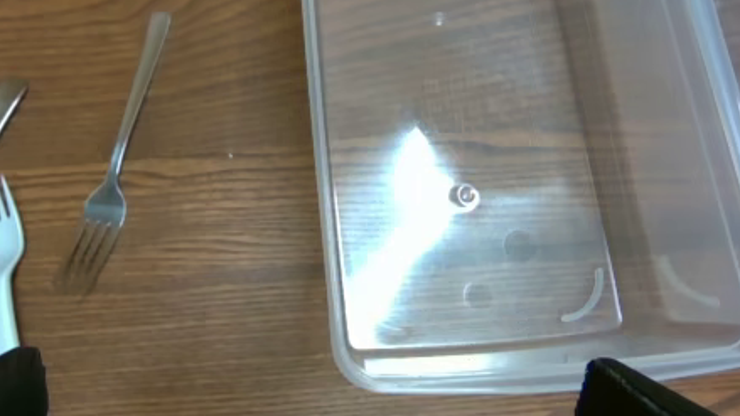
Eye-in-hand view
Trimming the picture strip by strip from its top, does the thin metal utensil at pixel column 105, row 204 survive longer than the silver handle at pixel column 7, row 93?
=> yes
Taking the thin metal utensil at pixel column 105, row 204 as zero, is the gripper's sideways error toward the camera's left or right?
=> right
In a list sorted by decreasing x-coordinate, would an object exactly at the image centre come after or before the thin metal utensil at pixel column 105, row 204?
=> before
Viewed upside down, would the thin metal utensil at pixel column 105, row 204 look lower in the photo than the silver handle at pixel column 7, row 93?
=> no
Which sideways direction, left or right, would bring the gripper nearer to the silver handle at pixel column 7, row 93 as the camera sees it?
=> left
